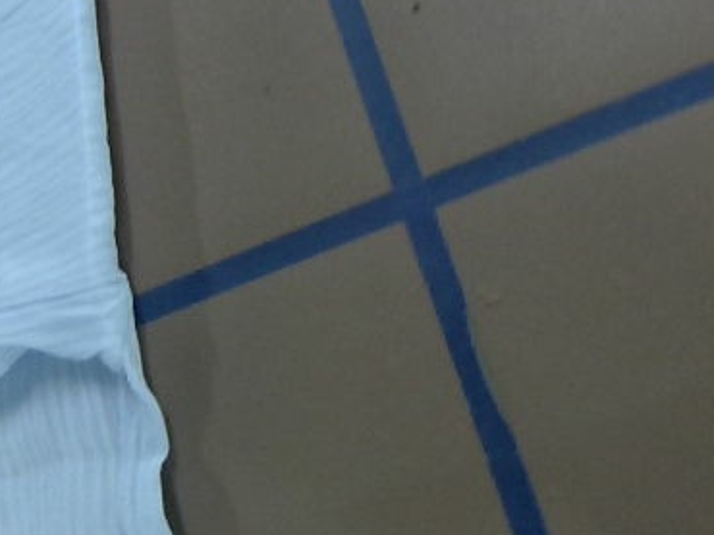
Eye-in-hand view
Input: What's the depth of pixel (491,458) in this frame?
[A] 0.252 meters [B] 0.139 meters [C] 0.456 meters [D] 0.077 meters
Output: A
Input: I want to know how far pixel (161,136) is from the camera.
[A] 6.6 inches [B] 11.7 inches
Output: B
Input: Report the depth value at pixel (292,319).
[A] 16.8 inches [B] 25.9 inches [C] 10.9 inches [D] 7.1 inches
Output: C
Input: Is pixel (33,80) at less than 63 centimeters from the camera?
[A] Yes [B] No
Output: A
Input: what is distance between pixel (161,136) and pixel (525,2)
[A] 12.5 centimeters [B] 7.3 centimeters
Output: A
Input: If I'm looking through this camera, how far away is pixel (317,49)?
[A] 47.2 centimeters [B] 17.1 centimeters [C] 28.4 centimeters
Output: C
